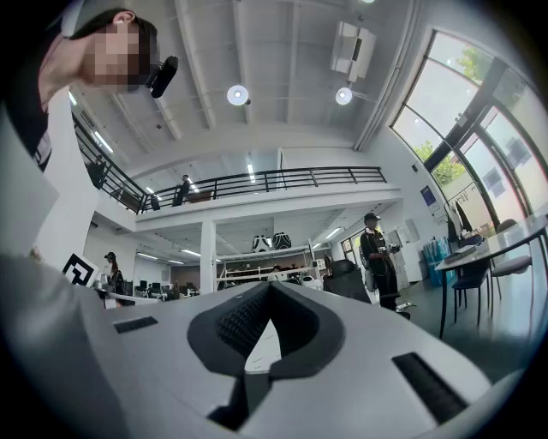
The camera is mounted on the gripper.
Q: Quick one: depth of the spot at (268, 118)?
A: 4.21m
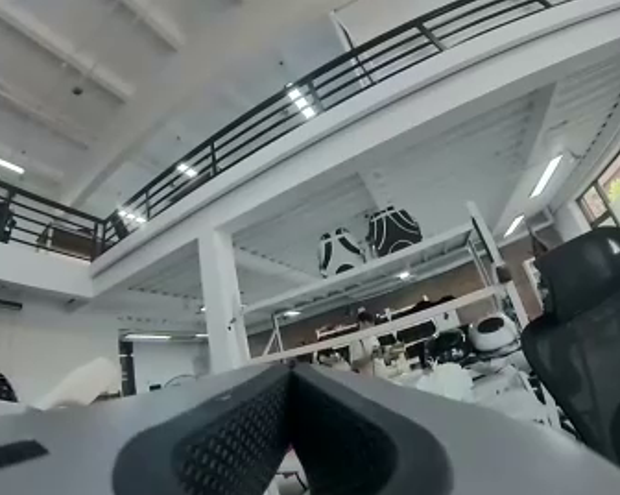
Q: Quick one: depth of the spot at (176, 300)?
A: 4.58m
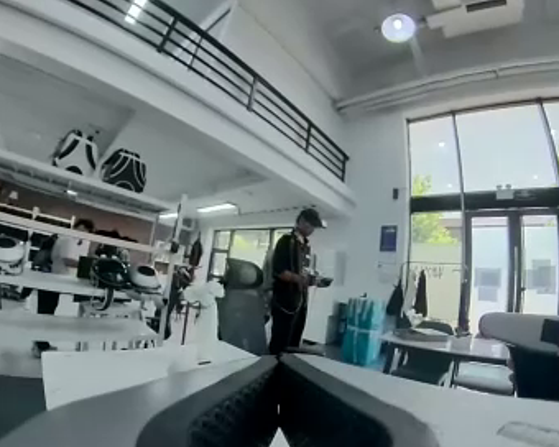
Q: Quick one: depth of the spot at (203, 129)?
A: 2.28m
